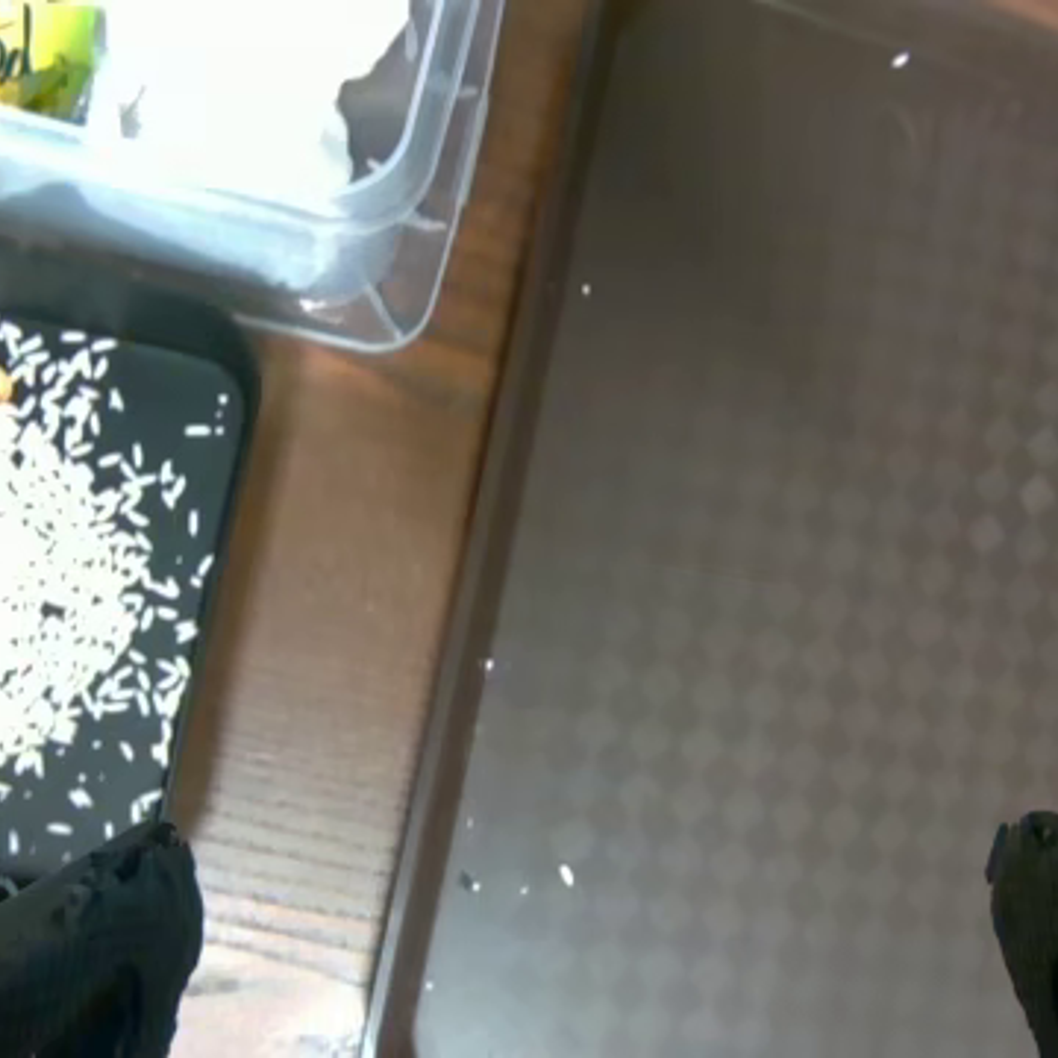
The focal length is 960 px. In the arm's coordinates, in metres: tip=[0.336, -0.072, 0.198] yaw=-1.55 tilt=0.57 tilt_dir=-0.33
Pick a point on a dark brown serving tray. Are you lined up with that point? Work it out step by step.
Dark brown serving tray: pixel (891, 553)
Spot straight below the gripper: (438, 690)
Offset right in the image ≈ 0.152 m
Offset up in the image ≈ 0.045 m
Image right, in the arm's axes = (cos(yaw), sin(yaw)) = (cos(-1.55), sin(-1.55)) = (0.021, -1.000)
Image up, in the arm's axes = (-sin(yaw), cos(yaw)) = (1.000, 0.021)
Move = offset right × image right + offset up × image up = 0.152 × (0.021, -1.000) + 0.045 × (1.000, 0.021) = (0.048, -0.151) m
Target = tip + move = (0.336, -0.072) + (0.048, -0.151) = (0.384, -0.223) m
Length of the move = √(0.048² + (-0.151)²) = 0.158 m
Lined up (within 0.02 m)? 0.158 ≥ 0.02, so no
